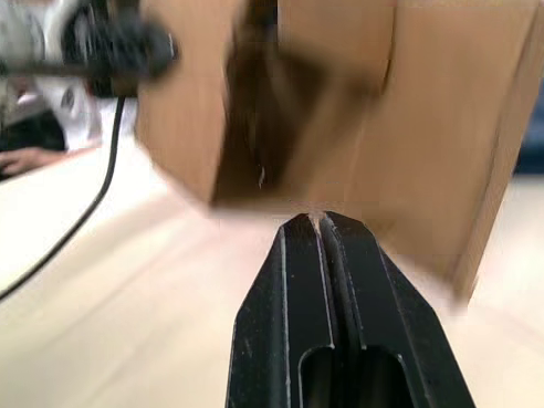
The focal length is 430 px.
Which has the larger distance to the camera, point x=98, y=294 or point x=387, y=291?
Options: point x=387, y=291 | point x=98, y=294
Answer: point x=98, y=294
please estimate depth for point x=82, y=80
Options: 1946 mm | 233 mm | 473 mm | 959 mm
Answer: 233 mm
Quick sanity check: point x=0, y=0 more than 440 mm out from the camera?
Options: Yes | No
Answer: No
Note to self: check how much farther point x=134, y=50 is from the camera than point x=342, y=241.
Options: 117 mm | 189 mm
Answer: 117 mm
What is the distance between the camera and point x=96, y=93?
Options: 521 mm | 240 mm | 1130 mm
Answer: 240 mm
